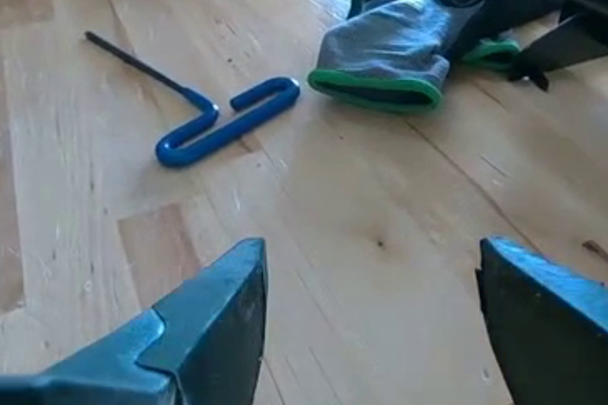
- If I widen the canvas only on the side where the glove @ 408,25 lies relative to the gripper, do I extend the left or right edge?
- Right
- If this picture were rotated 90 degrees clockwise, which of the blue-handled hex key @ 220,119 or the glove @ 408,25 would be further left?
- The blue-handled hex key
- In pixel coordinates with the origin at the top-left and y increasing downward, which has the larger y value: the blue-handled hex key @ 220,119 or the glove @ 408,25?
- The blue-handled hex key
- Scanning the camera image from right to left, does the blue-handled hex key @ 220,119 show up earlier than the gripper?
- No
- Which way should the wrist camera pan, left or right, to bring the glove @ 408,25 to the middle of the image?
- Right
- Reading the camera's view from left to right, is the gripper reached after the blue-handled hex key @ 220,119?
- Yes
